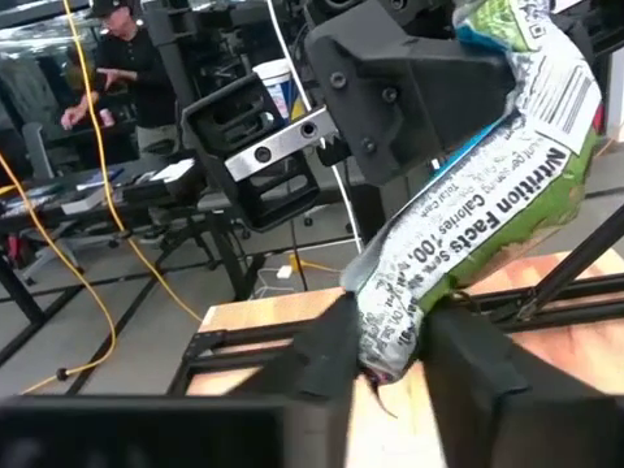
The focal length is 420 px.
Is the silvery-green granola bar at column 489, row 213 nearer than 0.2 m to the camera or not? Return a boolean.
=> true
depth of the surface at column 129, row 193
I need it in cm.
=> 186.7 cm
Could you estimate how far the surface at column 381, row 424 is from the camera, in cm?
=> 50.5 cm
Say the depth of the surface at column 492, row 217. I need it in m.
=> 0.092 m
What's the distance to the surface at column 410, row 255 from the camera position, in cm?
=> 9.7 cm
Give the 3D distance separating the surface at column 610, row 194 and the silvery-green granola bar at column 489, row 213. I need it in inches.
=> 116.0 in
